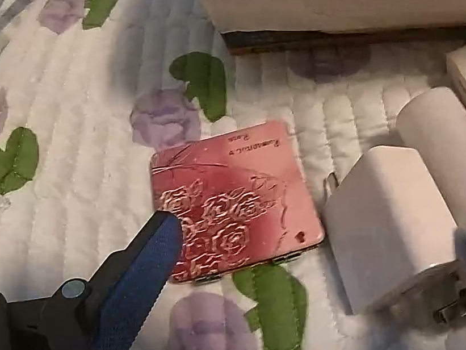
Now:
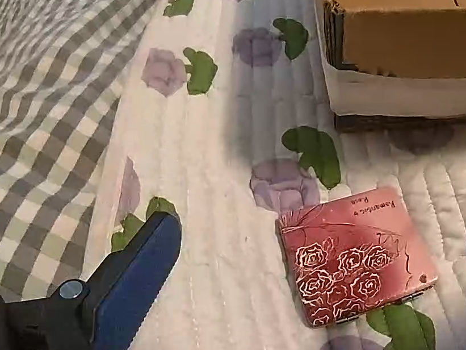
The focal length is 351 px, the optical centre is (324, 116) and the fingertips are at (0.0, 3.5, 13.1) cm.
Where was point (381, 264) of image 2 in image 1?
[251, 215]
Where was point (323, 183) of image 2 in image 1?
[207, 116]
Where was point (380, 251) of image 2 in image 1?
[253, 199]
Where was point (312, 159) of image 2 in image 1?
[198, 88]
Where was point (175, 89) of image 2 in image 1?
[69, 25]
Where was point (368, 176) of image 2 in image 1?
[257, 109]
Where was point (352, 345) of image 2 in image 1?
[213, 305]
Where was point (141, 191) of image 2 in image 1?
[7, 120]
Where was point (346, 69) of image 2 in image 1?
out of view
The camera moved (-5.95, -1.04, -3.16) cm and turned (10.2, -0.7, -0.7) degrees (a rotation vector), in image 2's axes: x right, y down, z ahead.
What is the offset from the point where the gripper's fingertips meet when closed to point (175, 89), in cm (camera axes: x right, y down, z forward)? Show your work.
Same point in image 1: (69, 25)
Lens distortion: too large to triangulate
Depth by eye ≈ 21.1 cm
Right of the camera ≈ -9.6 cm
Down from the camera ≈ -1.7 cm
From the fingertips = (right, down, depth) - fingertips = (-9.6, -1.7, 21.1) - (0.0, 3.5, 13.1) = (-9.6, -5.2, 8.0) cm
Between the fingers? no
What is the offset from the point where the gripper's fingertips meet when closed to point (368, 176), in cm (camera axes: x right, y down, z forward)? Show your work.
Same point in image 1: (257, 109)
Lens distortion: small
With the camera's turn undone = (257, 109) rotated by (-10.2, 0.7, 0.7) degrees = (260, 171)
Parallax in x = 260 - 368 = -108 px
Pixels from centre = 260 - 324 = -64 px
Depth = (focal length × move right - pixels from centre × move ahead) / parallax = (351 × (-5.95) - (-64) × (-3.16)) / (-108) = (-2088.45 - 202.24) / (-108) = -2290.69 / (-108) = 21.2 cm
Right of the camera = (x - centre x) × depth / focal length = (368 - 324) × 21.2 / 351 = 2.7 cm
Down from the camera = (y - centre y) × depth / focal length = (176 - 116) × 21.2 / 351 = 3.6 cm
From the fingertips = (right, down, depth) - fingertips = (2.7, 3.6, 21.2) - (0.0, 3.5, 13.1) = (2.7, 0.1, 8.1) cm
Between the fingers? no
